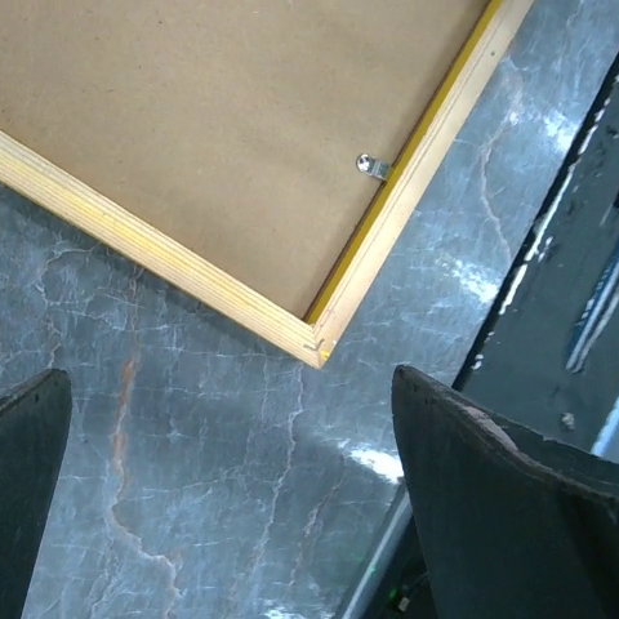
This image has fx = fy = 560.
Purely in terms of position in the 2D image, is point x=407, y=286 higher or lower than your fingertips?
Higher.
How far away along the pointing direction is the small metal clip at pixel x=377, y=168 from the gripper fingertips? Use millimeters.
128 millimeters.
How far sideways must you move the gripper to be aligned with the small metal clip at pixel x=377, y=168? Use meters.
0.067 meters right.
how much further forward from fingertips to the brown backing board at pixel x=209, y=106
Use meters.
0.124 meters.
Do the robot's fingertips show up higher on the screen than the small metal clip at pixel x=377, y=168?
No.
